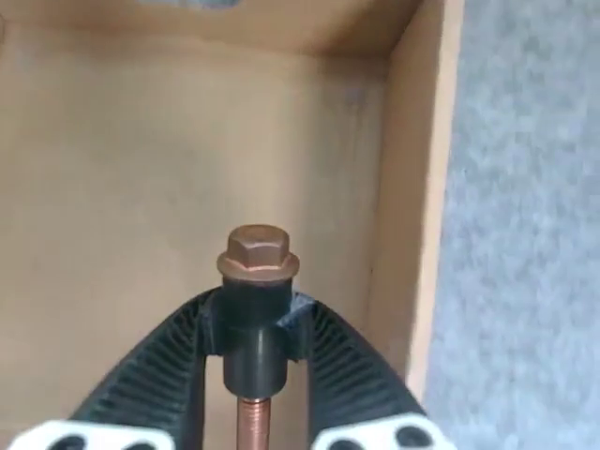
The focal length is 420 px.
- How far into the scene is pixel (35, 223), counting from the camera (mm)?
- 190 millimetres
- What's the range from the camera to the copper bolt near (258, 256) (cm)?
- 10.7 centimetres
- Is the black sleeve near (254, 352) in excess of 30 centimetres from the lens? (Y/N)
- N
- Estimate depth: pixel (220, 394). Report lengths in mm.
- 184 millimetres
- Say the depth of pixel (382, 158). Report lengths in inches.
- 7.3 inches
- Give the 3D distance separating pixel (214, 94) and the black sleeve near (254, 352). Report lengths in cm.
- 12.4 centimetres
